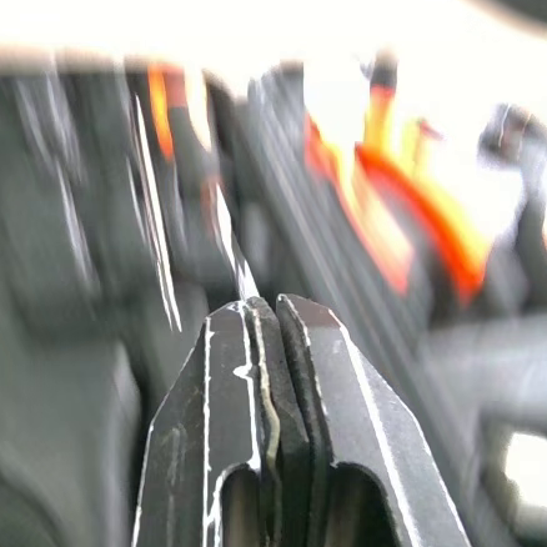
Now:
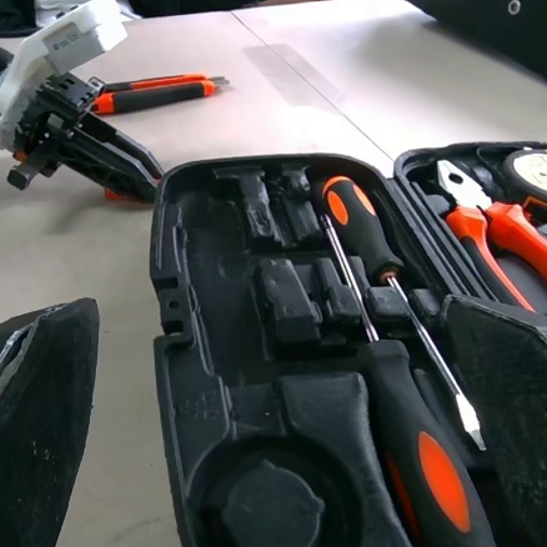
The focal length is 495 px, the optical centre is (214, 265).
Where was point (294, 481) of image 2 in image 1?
out of view
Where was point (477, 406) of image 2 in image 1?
on the gripper
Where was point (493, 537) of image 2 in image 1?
out of view
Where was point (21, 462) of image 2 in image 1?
on the gripper
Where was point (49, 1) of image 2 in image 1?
out of view
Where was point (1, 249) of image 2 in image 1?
out of view
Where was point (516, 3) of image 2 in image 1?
out of view
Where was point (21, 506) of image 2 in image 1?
on the gripper
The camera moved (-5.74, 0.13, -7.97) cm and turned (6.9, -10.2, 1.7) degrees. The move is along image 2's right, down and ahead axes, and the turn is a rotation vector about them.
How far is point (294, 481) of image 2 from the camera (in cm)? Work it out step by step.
Match in image 1: out of view, so can't triangulate
Depth ≈ 17.3 cm
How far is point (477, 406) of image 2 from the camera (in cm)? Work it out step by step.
Match in image 1: it moves with the camera, so can't triangulate
Depth ≈ 8.8 cm
